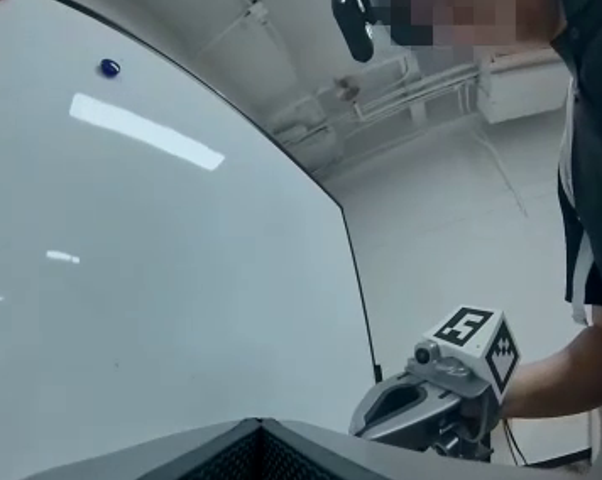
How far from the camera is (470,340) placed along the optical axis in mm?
211

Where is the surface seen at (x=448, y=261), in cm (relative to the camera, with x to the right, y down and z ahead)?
(126.0, 14.2, 208.3)

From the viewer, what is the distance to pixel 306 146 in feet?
8.010

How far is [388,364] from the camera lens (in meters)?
1.974

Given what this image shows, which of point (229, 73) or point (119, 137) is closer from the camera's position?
point (119, 137)

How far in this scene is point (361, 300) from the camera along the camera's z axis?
843mm

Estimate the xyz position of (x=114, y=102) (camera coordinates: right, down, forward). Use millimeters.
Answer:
(-223, -186, 260)

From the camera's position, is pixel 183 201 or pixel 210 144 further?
pixel 210 144

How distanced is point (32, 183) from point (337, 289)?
643mm

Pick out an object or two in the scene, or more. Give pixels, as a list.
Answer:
- blue magnet (107, 68)

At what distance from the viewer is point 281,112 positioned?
203.6cm

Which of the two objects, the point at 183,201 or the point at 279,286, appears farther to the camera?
the point at 279,286

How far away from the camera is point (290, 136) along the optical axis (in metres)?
2.292

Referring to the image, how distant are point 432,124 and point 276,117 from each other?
1595 mm

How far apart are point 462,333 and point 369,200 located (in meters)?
2.441

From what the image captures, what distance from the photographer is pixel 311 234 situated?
2.129ft

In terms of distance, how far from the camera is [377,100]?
215.6 cm

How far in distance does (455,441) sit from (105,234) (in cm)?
39.8
